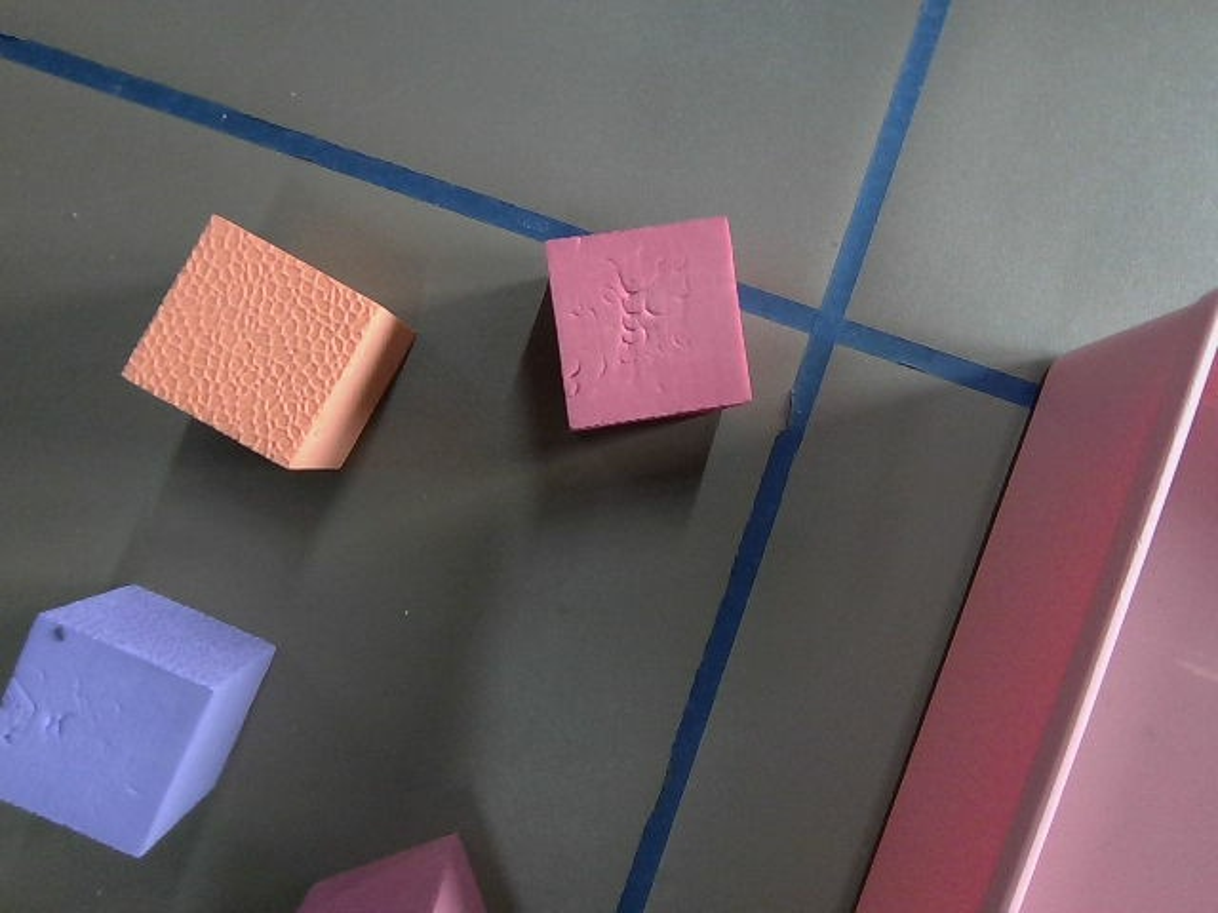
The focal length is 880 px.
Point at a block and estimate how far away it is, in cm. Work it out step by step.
Position in the image: (128, 695)
Endpoints: (71, 827), (170, 599)
Span in pixels = √((170 − 71)² + (827 − 599)²) = 249 px
Real span ≈ 8.3 cm
Distance from the camera = focal length × real span ÷ span in pixels = 880 × 8.3 ÷ 249 = 29.3 cm
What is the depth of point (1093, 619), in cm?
25.2
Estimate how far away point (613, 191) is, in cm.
34.1
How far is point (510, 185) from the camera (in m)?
0.340
